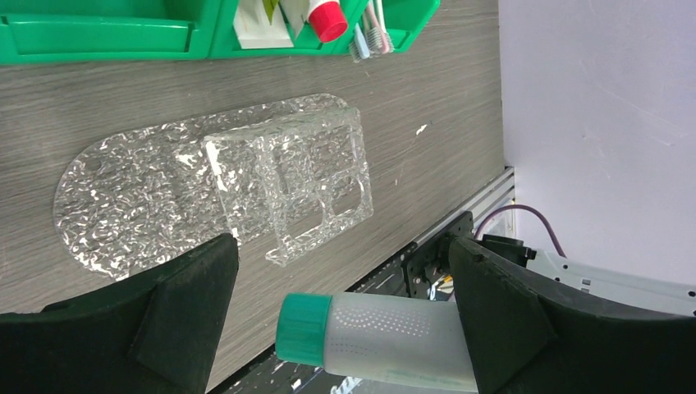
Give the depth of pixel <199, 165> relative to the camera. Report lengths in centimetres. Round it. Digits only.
29
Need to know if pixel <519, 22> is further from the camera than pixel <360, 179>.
Yes
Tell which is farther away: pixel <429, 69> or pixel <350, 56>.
pixel <429, 69>
